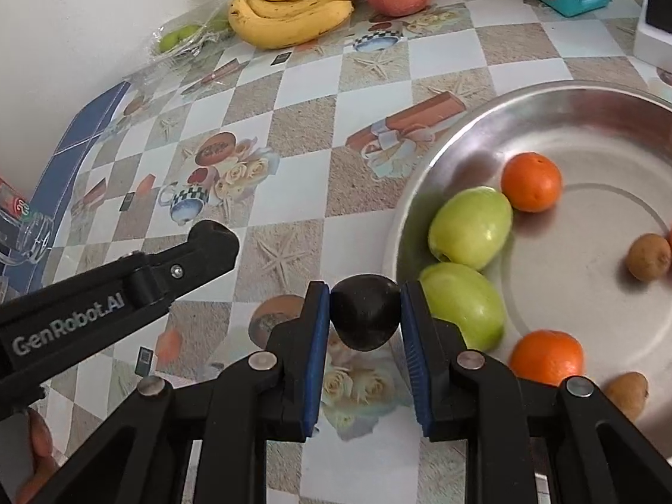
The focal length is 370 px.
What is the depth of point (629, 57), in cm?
23.6
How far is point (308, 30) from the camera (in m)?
0.373
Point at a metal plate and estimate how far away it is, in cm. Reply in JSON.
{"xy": [631, 158], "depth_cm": 19.1}
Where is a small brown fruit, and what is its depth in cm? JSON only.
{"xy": [651, 255], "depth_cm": 14.1}
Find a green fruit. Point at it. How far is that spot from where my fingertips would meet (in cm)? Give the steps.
Where the fingertips would meet: at (363, 299), depth ≈ 12.9 cm
Green fruit: at (469, 228), depth ≈ 17.6 cm
Forward = object depth - fingertip depth = 17.6 - 12.9 = 4.7 cm
Right of the fingertips ≈ 5.3 cm
Down from the fingertips ≈ -2.1 cm
Distance = √(forward² + right² + down²) = √(4.7² + 5.3² + (-2.1)²) = 7.4 cm
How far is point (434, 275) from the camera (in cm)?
16.4
